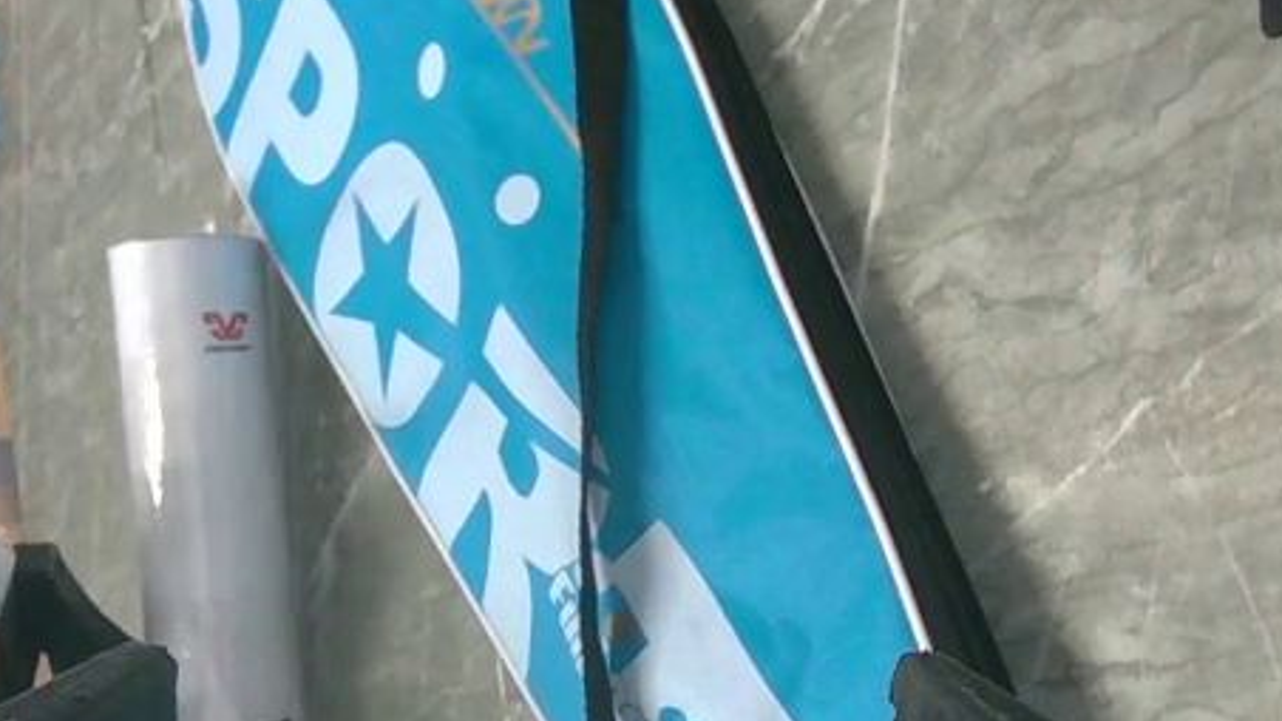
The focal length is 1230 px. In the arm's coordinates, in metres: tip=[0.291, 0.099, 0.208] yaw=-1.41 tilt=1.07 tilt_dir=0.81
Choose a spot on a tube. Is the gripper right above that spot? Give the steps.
Tube: at (216, 694)
Going straight down, the gripper lands at: (1197, 542)
Gap right in the image ≈ -0.356 m
Gap up in the image ≈ -0.087 m
Image right, in the arm's axes = (cos(yaw), sin(yaw)) = (cos(-1.41), sin(-1.41)) = (0.160, -0.987)
Image up, in the arm's axes = (-sin(yaw), cos(yaw)) = (0.987, 0.160)
Move = gap right × image right + gap up × image up = -0.356 × (0.160, -0.987) + (-0.087) × (0.987, 0.160) = (-0.143, 0.337) m
Goal = tip + move = (0.291, 0.099) + (-0.143, 0.337) = (0.148, 0.436) m
Length of the move = √((-0.143)² + 0.337²) = 0.366 m
Lined up (within 0.02 m)? 0.366 ≥ 0.02, so no
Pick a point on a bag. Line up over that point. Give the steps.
Bag: at (486, 268)
Going straight down, the gripper lands at: (1197, 542)
Gap right in the image ≈ -0.209 m
Gap up in the image ≈ 0.075 m
Image right, in the arm's axes = (cos(yaw), sin(yaw)) = (cos(-1.41), sin(-1.41)) = (0.160, -0.987)
Image up, in the arm's axes = (-sin(yaw), cos(yaw)) = (0.987, 0.160)
Move = gap right × image right + gap up × image up = -0.209 × (0.160, -0.987) + 0.075 × (0.987, 0.160) = (0.041, 0.218) m
Goal = tip + move = (0.291, 0.099) + (0.041, 0.218) = (0.332, 0.317) m
Length of the move = √(0.041² + 0.218²) = 0.222 m
Lined up to begin with (within 0.02 m)? 0.222 ≥ 0.02, so no
